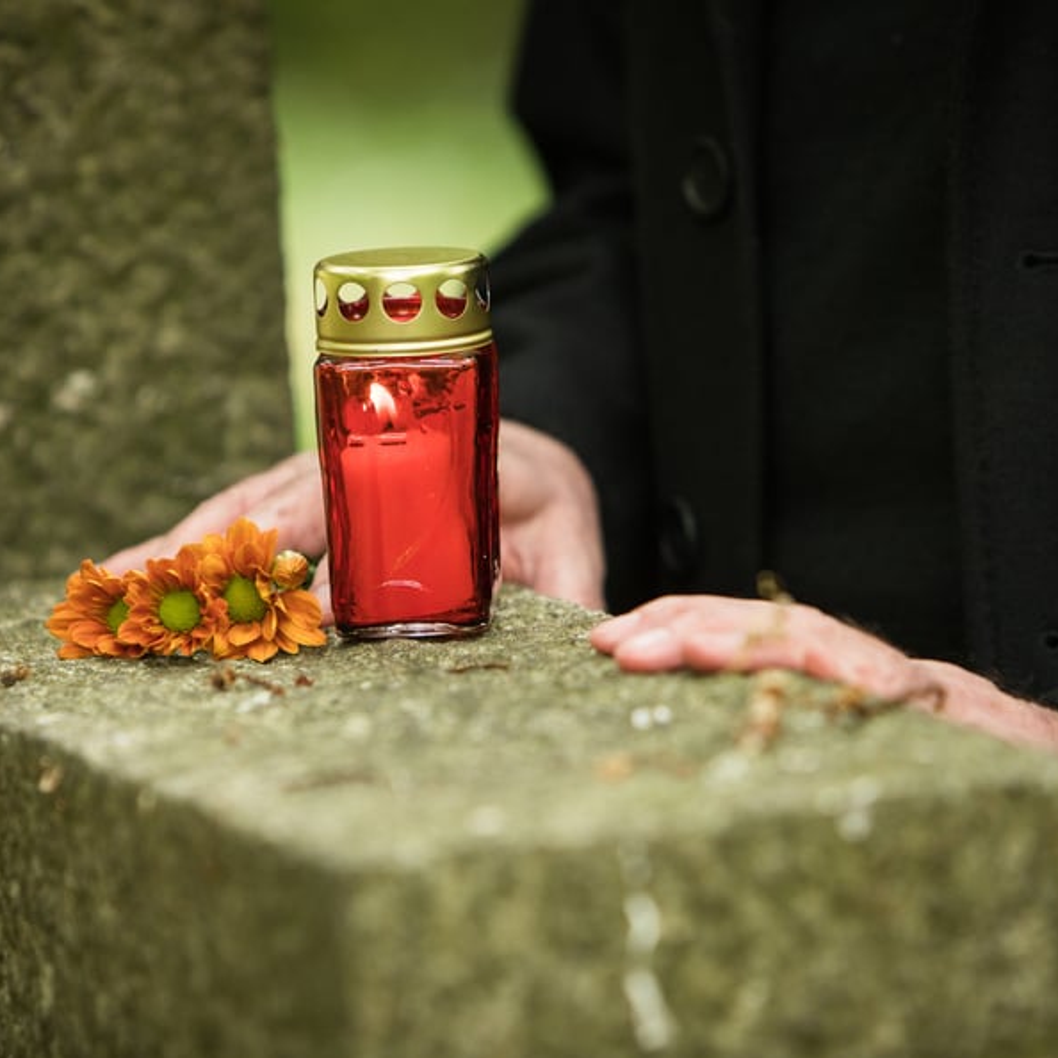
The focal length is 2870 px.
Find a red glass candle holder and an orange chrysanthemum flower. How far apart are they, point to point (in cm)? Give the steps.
Red glass candle holder: pixel (406, 440), depth ≈ 91.5 cm
Orange chrysanthemum flower: pixel (259, 594), depth ≈ 93.6 cm
Gap in the image plane ≈ 7.0 cm
Depth gap = 93.6 − 91.5 = 2.1 cm
Straight-line distance = √(gap in the image plane² + depth gap²) = √(7.0² + 2.1²) = 7.3 cm
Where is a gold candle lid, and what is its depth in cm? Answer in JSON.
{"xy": [401, 301], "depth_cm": 89.4}
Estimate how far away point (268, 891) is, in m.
0.73
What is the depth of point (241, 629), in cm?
92.9
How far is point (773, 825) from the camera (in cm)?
72.2
